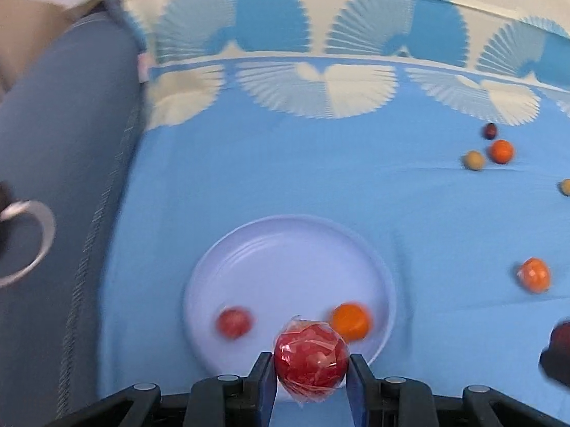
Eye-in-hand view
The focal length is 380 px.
Which way should I slide the picture under the crop box to centre the tan ball, left or right? Left.
Which vertical rule-of-thirds line is the dark blue cushion near (x=42, y=142) nearer to: right or left? Left.
To spot the tan ball near the beginning of an edge-to-edge sweep of the photo, should the sweep begin at the right or left edge? Right.
To set a sponge in the opposite half of the image from the part of the blue cloth near (x=428, y=214), should the robot put it in the left or right half? Left.
